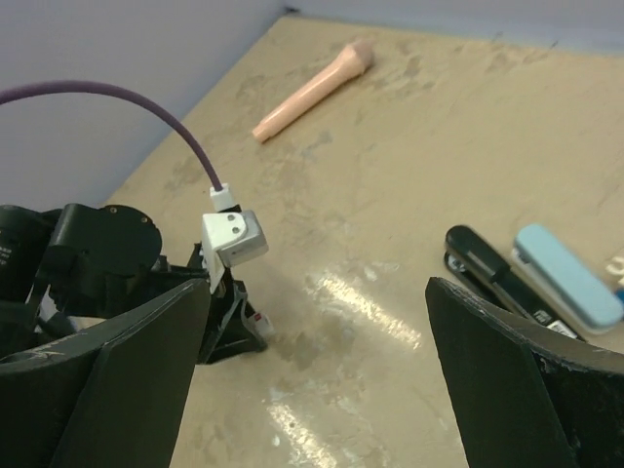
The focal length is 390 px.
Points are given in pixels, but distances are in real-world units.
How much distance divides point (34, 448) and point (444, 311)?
113 millimetres

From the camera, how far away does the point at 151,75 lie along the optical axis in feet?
2.424

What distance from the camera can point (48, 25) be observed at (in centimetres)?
60.2

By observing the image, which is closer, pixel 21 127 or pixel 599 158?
pixel 599 158

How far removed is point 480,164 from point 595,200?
4.90 inches

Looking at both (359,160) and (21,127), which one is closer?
(359,160)

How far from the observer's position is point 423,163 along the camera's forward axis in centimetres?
49.2

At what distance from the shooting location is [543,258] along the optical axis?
0.332m

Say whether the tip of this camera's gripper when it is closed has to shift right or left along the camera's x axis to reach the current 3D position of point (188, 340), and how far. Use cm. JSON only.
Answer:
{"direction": "left", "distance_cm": 4.3}

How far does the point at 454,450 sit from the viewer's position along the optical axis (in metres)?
0.328

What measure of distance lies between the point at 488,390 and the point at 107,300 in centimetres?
27.8

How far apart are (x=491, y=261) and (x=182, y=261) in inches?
16.85

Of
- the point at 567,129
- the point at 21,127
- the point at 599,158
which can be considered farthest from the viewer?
the point at 21,127

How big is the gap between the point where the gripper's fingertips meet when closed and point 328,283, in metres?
0.312

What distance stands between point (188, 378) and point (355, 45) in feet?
1.944

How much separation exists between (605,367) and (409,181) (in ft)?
1.437

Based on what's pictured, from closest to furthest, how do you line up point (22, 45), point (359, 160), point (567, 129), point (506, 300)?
point (506, 300) → point (567, 129) → point (359, 160) → point (22, 45)

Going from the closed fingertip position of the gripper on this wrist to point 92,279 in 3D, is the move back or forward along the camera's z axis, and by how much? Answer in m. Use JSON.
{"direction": "forward", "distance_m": 0.114}

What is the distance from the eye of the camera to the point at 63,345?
0.271 ft

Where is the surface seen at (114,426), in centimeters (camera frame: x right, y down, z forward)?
(-4.5, 4.1, 8.3)

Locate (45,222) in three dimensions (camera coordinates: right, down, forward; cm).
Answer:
(-22.3, -1.4, 30.9)

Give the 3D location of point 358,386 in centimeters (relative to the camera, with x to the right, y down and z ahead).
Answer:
(3.9, 14.8, 38.6)

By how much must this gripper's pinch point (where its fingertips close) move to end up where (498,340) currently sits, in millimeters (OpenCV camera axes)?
(44, 6, -58)

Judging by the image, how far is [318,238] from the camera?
49.8 centimetres

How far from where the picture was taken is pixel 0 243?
0.901 feet

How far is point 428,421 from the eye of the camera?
1.138ft
